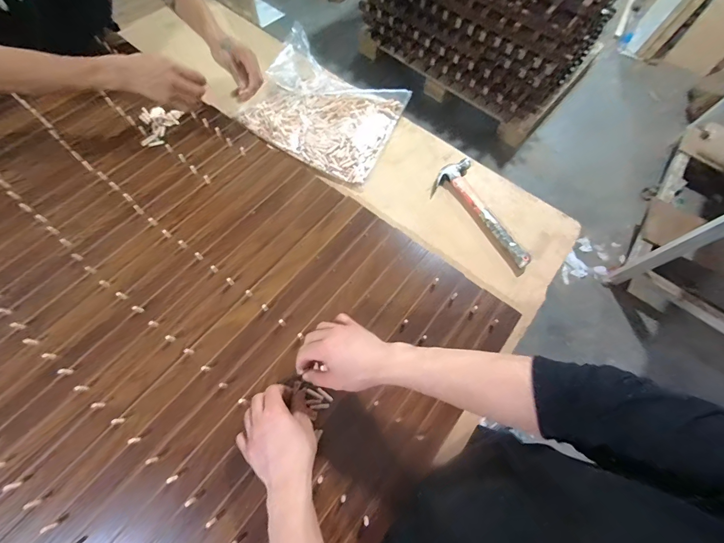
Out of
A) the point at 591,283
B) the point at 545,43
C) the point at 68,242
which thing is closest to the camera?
the point at 68,242

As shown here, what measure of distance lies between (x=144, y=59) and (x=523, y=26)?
4.847ft

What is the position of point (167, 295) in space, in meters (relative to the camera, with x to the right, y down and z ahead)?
(-0.330, 0.040, 0.543)

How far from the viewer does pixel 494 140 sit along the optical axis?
1.88 metres

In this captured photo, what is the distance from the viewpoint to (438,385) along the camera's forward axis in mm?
388

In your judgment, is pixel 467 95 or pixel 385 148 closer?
pixel 385 148

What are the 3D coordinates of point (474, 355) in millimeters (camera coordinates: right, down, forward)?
(137, 102, 388)

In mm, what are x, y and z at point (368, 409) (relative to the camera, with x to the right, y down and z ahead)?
(9, 212, 491)

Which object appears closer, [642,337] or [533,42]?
[533,42]

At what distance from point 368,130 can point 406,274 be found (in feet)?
1.14

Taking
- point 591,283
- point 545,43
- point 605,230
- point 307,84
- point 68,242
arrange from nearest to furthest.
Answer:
point 68,242 < point 307,84 < point 545,43 < point 591,283 < point 605,230

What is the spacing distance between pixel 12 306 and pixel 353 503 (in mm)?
632

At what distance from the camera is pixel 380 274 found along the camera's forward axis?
57.8 cm

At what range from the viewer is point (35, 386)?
518 millimetres

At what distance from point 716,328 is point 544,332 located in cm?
68.4

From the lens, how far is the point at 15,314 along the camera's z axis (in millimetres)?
525

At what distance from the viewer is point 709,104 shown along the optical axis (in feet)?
6.26

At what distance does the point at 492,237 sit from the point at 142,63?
73.8 centimetres

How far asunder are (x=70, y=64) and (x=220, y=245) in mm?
421

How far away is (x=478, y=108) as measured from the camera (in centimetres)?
178.7

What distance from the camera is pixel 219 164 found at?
645 millimetres

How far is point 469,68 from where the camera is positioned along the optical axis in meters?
1.66

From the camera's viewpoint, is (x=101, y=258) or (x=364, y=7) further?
(x=364, y=7)
